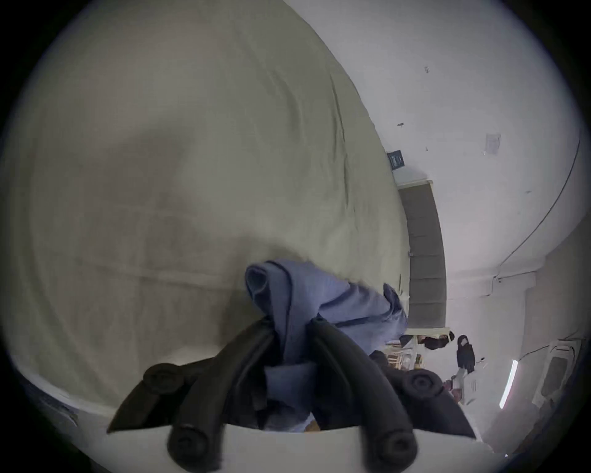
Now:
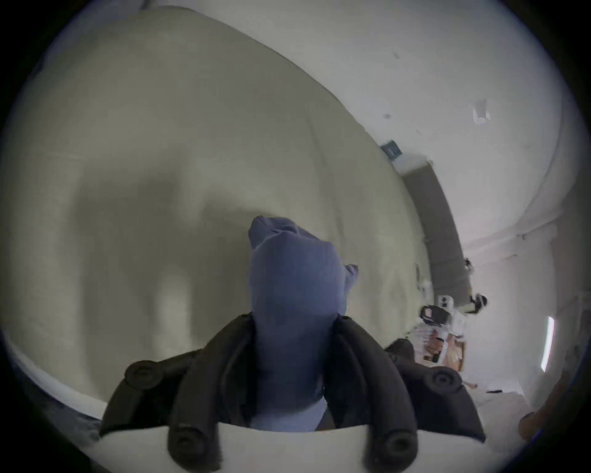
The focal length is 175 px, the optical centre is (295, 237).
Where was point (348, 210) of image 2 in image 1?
[355, 170]
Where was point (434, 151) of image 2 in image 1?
[436, 172]
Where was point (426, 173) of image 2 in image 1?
[424, 191]
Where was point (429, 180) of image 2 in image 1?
[425, 198]
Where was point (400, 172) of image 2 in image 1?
[399, 184]
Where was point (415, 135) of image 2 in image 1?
[422, 151]
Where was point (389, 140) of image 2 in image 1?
[396, 150]
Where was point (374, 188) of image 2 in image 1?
[378, 175]
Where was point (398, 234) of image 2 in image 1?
[390, 233]
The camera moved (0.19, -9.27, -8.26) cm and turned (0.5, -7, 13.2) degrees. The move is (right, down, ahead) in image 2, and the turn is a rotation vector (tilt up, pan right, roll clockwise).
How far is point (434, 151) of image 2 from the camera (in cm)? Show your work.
Match in image 1: (436, 172)
Lens distortion: too large to triangulate
Depth by eye ~ 106.4 cm
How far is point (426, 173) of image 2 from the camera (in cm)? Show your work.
Match in image 1: (424, 191)
Lens distortion: too large to triangulate
Depth by eye ~ 112.8 cm
